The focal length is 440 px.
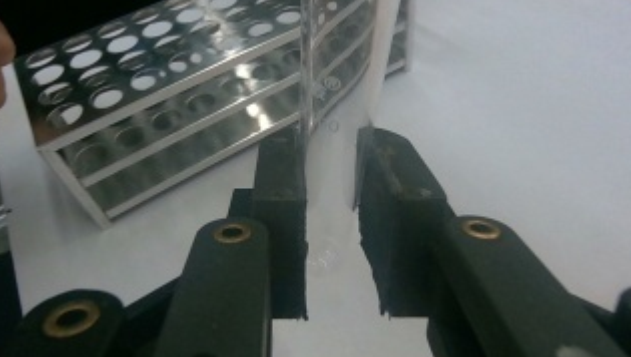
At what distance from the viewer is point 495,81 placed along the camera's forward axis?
312 mm

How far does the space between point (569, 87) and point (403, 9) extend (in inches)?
4.93

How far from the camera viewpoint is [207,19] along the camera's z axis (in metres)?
0.270

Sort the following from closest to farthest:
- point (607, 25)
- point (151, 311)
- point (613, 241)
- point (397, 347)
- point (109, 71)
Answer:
point (151, 311)
point (397, 347)
point (613, 241)
point (109, 71)
point (607, 25)

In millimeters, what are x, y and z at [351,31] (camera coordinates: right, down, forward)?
(5, -21, 62)

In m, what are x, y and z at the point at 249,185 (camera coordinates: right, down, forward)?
(-0.042, 0.004, 0.271)

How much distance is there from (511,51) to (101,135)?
0.297 metres

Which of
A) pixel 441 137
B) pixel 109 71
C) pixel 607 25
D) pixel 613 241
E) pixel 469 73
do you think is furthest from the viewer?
pixel 607 25

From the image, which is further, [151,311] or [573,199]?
[573,199]

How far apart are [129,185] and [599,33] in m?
0.358

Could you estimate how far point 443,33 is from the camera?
35.8cm

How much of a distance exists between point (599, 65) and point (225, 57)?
0.262 m

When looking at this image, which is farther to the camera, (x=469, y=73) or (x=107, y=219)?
(x=469, y=73)

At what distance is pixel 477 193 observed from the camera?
0.250 meters

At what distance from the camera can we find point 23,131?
0.333m

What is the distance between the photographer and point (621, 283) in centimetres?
20.8

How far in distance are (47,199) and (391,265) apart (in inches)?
10.96

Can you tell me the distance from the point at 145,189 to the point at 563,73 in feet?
0.966

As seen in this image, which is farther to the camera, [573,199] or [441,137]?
[441,137]

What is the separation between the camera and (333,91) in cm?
7.0

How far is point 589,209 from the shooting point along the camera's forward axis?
23.6cm

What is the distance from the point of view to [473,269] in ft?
0.218

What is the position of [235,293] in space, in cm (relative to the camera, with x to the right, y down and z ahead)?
(-1.1, 1.6, 6.1)
